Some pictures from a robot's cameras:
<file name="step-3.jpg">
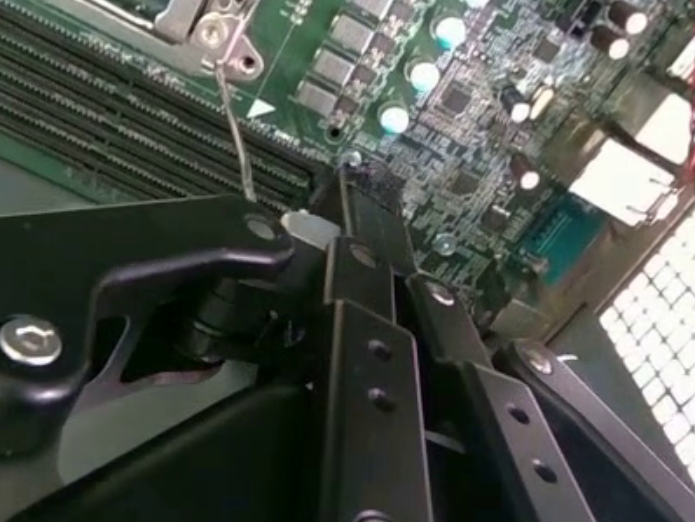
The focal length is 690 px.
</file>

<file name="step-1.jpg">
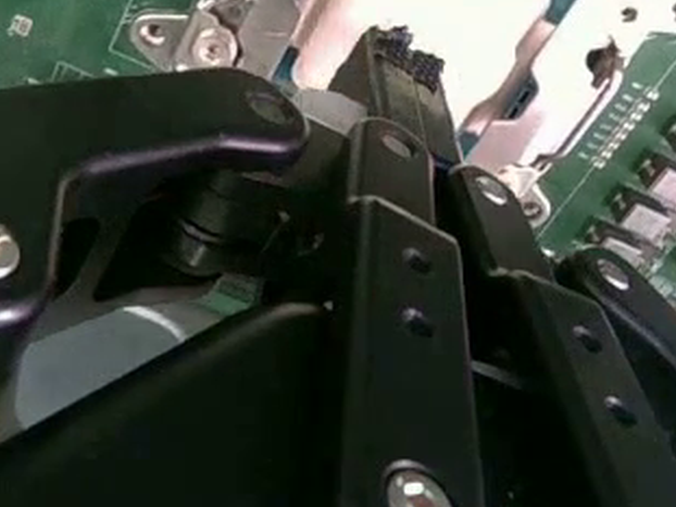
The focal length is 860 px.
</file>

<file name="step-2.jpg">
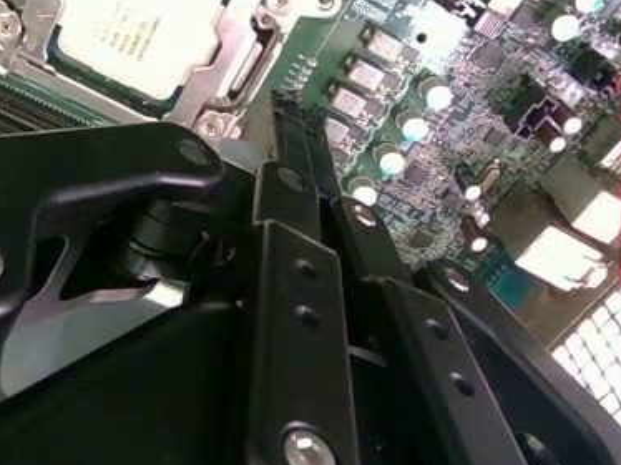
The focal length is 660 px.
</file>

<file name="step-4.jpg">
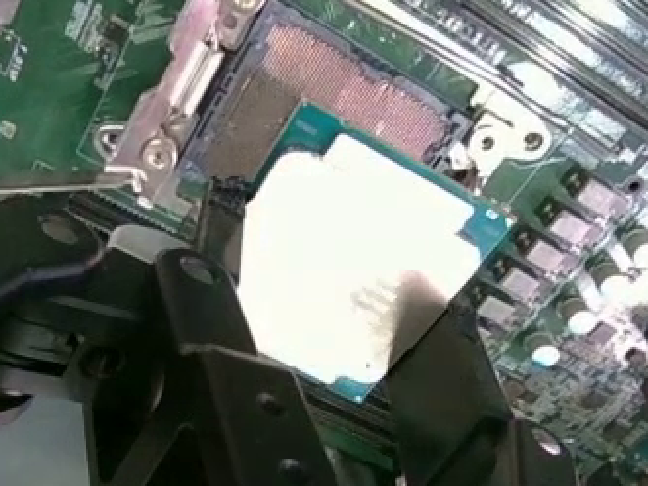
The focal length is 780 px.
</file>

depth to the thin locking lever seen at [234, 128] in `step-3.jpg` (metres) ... 0.20
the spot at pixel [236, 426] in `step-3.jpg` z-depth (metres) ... 0.08
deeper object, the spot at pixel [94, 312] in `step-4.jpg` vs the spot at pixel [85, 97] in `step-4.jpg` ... spot at pixel [85, 97] in `step-4.jpg`
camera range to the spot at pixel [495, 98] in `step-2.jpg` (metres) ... 0.22
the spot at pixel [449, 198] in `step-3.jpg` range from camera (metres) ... 0.22
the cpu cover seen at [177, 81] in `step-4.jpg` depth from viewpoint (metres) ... 0.19
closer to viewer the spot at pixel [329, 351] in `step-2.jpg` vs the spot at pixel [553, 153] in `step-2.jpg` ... spot at pixel [329, 351] in `step-2.jpg`
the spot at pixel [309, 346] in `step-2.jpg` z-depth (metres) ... 0.08
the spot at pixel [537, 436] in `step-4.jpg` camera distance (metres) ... 0.13
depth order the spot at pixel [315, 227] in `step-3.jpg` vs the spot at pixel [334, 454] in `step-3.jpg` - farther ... spot at pixel [315, 227] in `step-3.jpg`
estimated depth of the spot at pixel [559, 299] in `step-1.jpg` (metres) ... 0.10
